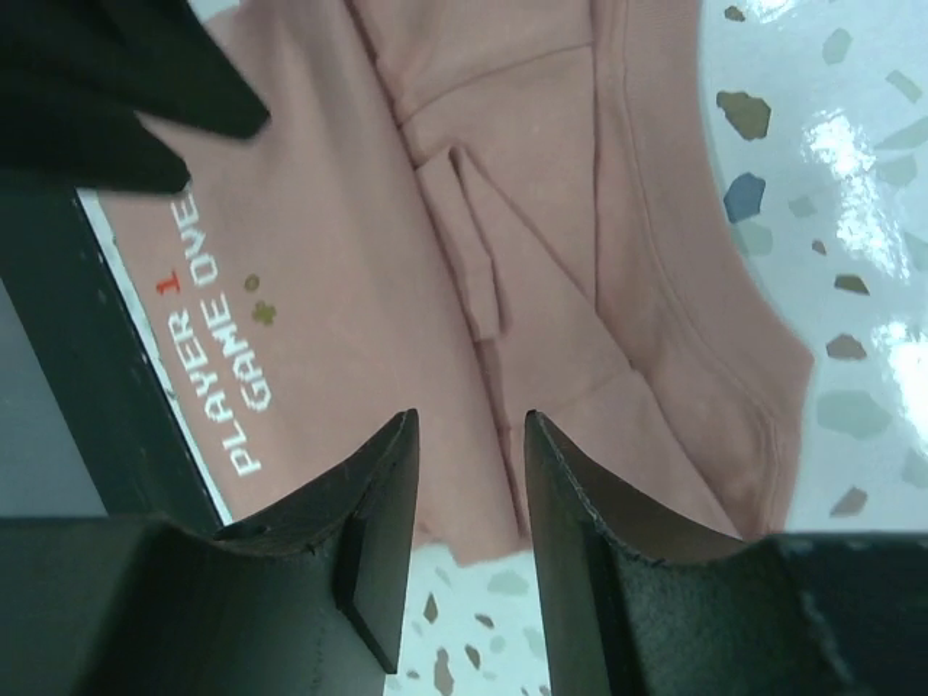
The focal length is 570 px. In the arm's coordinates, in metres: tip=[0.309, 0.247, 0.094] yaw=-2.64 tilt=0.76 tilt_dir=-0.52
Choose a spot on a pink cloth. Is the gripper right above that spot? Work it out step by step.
Pink cloth: at (471, 221)
Going straight down, the gripper lands at: (561, 360)
Offset right in the picture ~ -0.037 m
Offset up in the picture ~ 0.051 m
Picture right, in the arm's axes = (cos(yaw), sin(yaw)) = (cos(-2.64), sin(-2.64)) = (-0.877, -0.481)
Picture up, in the arm's axes = (-sin(yaw), cos(yaw)) = (0.481, -0.877)
Move = offset right * picture right + offset up * picture up = -0.037 * (-0.877, -0.481) + 0.051 * (0.481, -0.877) = (0.057, -0.027) m
New position = tip + move = (0.309, 0.247) + (0.057, -0.027) = (0.366, 0.220) m
Length of the move = sqrt(0.057**2 + (-0.027)**2) = 0.063 m
Lined up (within 0.02 m)? 0.063 >= 0.02, so no
